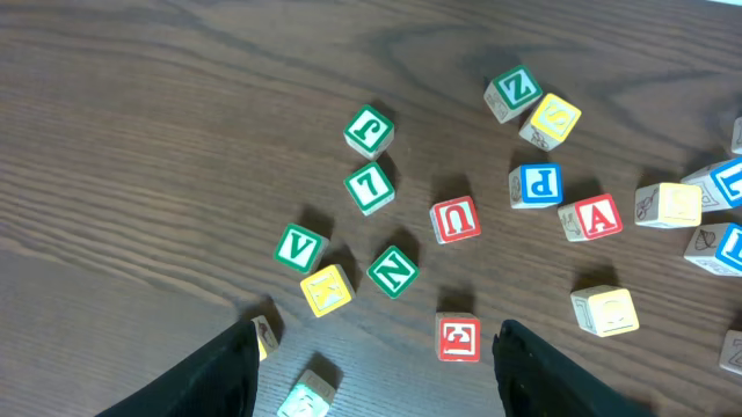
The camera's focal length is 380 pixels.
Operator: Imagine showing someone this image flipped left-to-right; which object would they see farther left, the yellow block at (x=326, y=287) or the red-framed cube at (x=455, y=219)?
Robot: the red-framed cube
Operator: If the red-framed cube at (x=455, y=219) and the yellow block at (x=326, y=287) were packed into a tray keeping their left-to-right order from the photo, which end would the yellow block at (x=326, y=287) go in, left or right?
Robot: left
